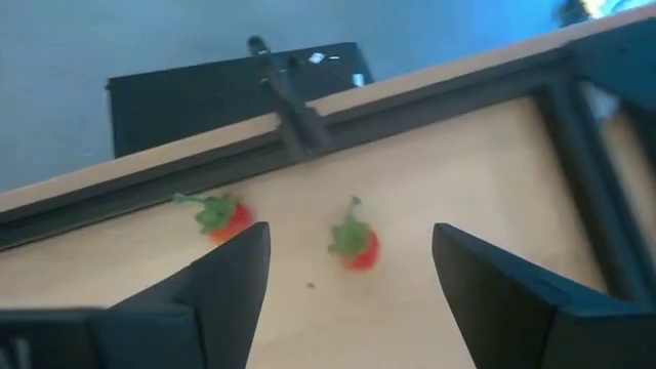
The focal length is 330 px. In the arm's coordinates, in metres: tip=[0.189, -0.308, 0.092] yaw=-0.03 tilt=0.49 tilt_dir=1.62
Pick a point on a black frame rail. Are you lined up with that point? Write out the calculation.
Black frame rail: at (309, 134)
Spot straight below the gripper: (353, 235)
Gap right in the image ≈ -0.026 m
Gap up in the image ≈ 0.057 m
Image right, in the arm's axes = (cos(yaw), sin(yaw)) = (cos(-0.03), sin(-0.03)) = (1.000, -0.030)
Image up, in the arm's axes = (-sin(yaw), cos(yaw)) = (0.030, 1.000)
Move = gap right × image right + gap up × image up = -0.026 × (1.000, -0.030) + 0.057 × (0.030, 1.000) = (-0.024, 0.058) m
Target = tip + move = (0.189, -0.308) + (-0.024, 0.058) = (0.165, -0.250) m
Distance to move = √((-0.024)² + 0.058²) = 0.063 m
Lined up (within 0.02 m)? 0.063 ≥ 0.02, so no
